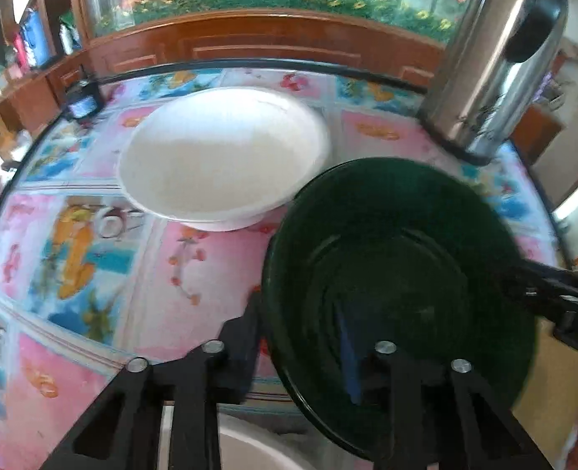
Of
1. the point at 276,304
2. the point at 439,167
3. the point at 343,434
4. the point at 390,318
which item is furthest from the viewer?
the point at 439,167

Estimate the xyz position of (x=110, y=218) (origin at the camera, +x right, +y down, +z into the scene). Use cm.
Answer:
(-15.5, -1.5, 18.5)

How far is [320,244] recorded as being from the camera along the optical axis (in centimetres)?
15.7

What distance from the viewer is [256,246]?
7.12 inches

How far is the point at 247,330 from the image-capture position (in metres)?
0.088

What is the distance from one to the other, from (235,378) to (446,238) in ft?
0.577

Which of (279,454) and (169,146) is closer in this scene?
(279,454)

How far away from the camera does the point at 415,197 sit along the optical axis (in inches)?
6.47

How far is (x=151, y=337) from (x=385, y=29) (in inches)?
43.37

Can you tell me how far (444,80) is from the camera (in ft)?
0.723

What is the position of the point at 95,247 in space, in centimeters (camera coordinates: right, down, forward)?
(-16.0, 1.0, 17.0)

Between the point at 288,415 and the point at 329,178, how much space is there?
14.0 centimetres

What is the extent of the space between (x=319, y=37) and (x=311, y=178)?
0.941 m

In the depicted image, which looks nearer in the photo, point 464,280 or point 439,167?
point 464,280

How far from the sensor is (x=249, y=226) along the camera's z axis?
0.612 feet

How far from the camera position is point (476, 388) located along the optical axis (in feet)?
0.160

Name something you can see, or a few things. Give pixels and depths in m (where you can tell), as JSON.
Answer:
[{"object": "steel thermos jug", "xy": [496, 61]}, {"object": "white plate", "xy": [259, 467]}, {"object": "dark green bowl", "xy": [392, 283], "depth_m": 0.168}, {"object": "white bowl", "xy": [225, 153], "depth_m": 0.214}, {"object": "table", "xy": [92, 258], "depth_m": 0.165}]

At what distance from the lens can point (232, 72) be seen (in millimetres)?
310
